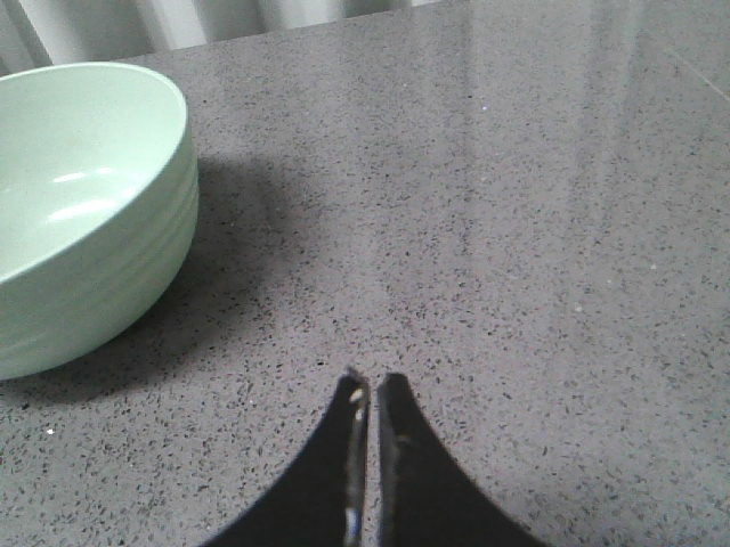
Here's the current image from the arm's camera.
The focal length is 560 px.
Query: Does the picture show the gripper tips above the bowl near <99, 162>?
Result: no
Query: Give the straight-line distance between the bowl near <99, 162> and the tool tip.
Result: 31 centimeters
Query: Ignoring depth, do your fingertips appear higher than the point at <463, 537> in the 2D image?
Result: yes
